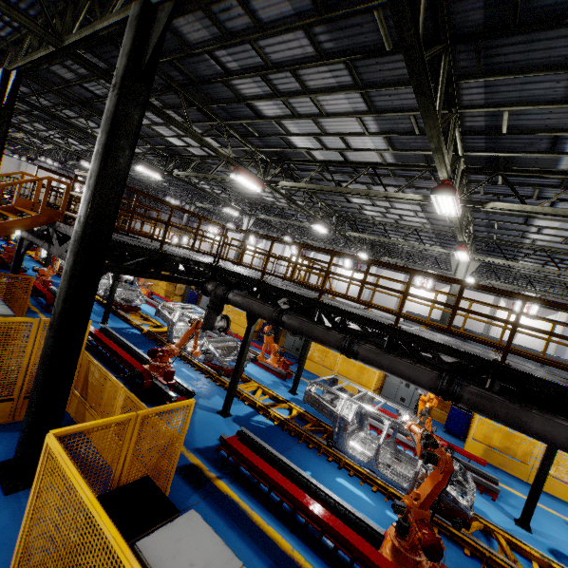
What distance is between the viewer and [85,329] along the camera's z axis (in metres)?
5.25

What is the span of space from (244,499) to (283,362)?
769 cm

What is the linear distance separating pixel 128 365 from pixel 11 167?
1573 inches

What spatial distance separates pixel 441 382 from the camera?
5565mm

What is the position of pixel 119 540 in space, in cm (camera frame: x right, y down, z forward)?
(-130, 203, 236)

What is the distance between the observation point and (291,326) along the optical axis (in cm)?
751

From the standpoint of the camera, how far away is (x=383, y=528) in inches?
253

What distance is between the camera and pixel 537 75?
5.33 metres

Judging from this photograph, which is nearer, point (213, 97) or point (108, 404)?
point (108, 404)

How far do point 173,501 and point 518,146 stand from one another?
10801mm

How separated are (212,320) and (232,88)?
6685mm

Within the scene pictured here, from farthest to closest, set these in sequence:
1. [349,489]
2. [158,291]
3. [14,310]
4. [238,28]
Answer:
[158,291] > [14,310] > [349,489] > [238,28]

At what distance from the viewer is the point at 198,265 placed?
30.9 feet

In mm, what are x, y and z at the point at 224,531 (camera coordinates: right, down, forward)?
(-1043, 4344, 5248)

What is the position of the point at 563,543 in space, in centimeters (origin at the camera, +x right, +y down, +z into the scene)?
(729, 678, 774)

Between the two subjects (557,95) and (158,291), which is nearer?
(557,95)

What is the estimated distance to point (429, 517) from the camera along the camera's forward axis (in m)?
5.33

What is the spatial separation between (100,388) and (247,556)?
435cm

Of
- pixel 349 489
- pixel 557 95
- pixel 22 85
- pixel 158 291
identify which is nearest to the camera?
pixel 557 95

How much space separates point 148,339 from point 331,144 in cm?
1092

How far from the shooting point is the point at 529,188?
916cm

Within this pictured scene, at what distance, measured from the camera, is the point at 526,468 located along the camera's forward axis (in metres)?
10.7

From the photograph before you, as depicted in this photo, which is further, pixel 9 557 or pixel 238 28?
pixel 238 28
